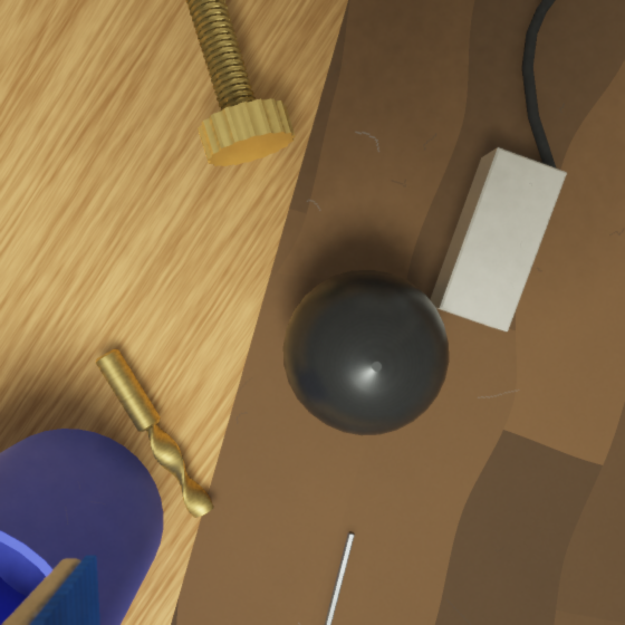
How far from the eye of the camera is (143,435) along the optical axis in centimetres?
24.2

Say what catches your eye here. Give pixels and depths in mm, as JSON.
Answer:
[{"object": "ball", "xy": [366, 352], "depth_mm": 174}, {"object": "block", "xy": [497, 238], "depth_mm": 216}, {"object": "bolt", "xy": [244, 121], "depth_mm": 195}]

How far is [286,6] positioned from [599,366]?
223mm

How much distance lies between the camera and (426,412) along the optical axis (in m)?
0.244

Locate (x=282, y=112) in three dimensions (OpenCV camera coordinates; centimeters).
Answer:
(-1.2, -8.1, 20.5)

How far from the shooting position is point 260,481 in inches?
9.64

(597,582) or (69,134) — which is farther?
(597,582)

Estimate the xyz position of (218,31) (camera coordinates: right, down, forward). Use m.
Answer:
(-0.038, -0.113, 0.204)

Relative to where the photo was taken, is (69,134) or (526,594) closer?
(69,134)

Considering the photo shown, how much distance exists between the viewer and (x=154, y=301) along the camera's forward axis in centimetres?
23.7

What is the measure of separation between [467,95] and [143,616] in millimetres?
294

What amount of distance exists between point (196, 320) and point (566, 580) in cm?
22.3

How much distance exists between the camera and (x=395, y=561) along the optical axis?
0.250 meters

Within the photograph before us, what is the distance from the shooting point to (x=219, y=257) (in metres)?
0.236

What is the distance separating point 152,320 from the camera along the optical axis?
0.238 metres

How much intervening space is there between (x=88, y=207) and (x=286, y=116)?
0.332ft

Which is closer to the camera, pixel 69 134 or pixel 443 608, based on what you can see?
pixel 69 134

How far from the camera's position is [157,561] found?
0.812ft
